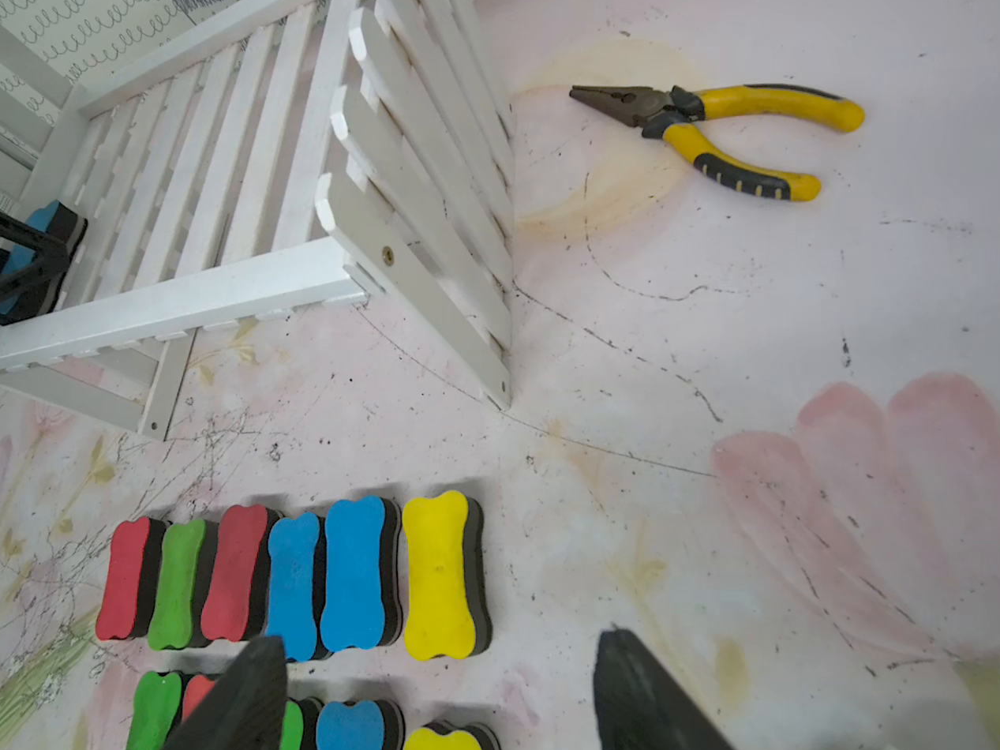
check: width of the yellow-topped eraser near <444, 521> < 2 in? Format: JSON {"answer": true}
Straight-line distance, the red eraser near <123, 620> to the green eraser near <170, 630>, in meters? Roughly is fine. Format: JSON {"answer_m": 0.05}
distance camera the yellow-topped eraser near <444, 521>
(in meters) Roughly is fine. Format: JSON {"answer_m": 0.27}
